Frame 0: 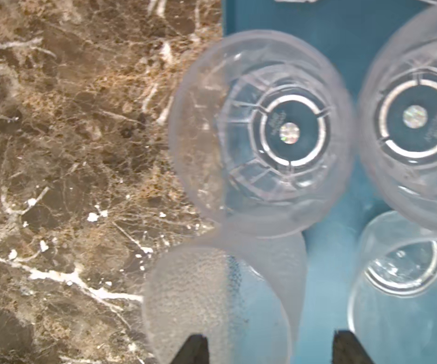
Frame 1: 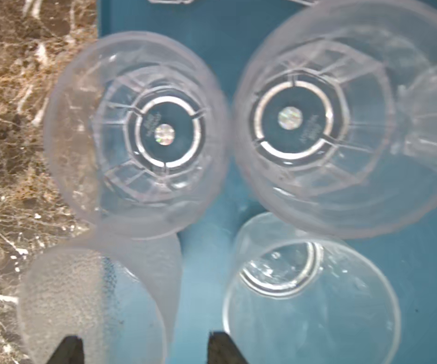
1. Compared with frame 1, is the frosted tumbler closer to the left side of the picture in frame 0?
no
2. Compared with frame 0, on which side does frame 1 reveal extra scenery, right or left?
right
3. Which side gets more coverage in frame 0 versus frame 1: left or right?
left
